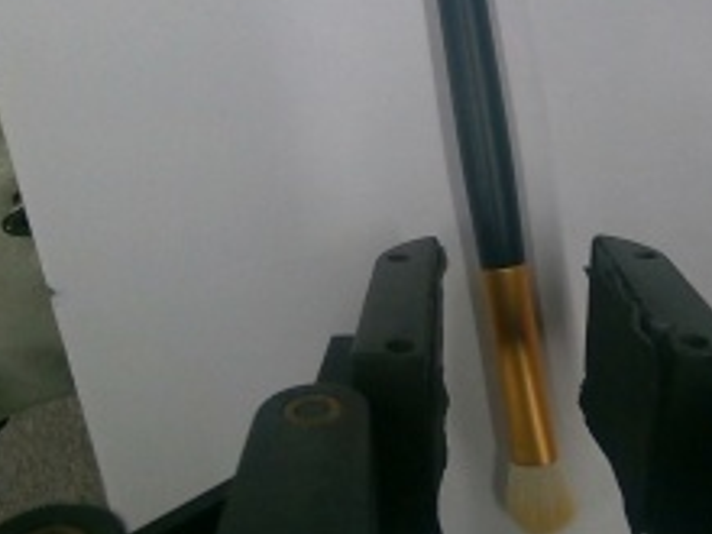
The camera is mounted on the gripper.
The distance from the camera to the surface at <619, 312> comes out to eight centimetres.
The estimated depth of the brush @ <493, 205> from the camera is eleven centimetres.
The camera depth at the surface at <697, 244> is eleven centimetres.
